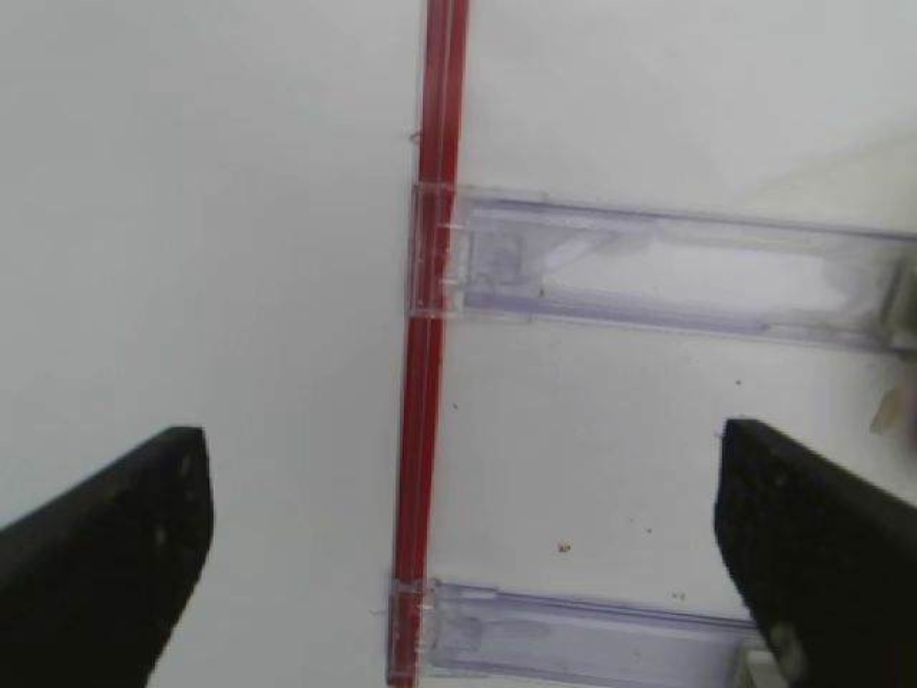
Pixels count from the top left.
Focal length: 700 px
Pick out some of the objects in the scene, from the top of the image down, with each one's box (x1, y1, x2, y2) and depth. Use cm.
1. red strip: [388, 0, 470, 688]; 18.0 cm
2. clear plastic holder: [408, 185, 917, 348]; 20.1 cm
3. clear plastic holder: [420, 580, 764, 688]; 25.3 cm

